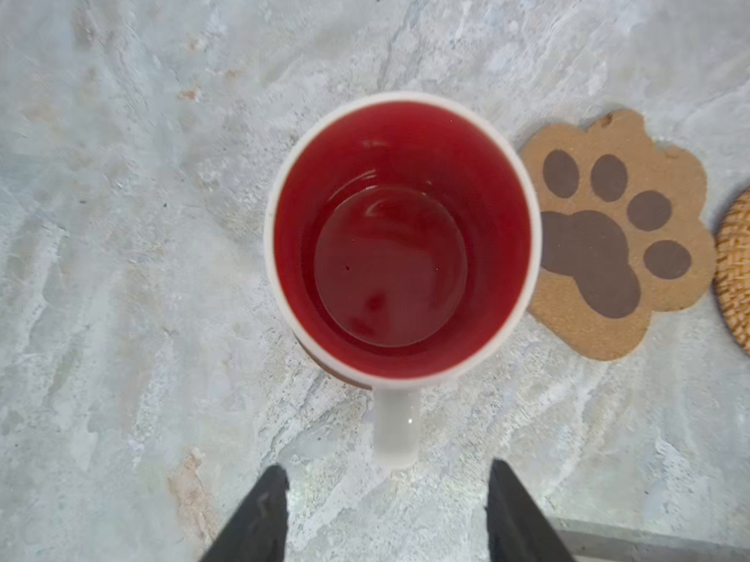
Prompt: open gripper how much for the red-lined mug in meters?
Response: ~0.080 meters

Prompt: For this image, determine the depth of the red-lined mug. Measure in meters.
Response: ~0.201 meters

Prompt: If you stretched a string from the paw-shaped coaster at (621, 194) straight to the red-lined mug at (403, 220), how long would it be in meters?
Response: ~0.119 meters

Prompt: Tell me how far into the scene the paw-shaped coaster at (621, 194) sits, measured from the camera. Measure in meters.
Response: ~0.211 meters

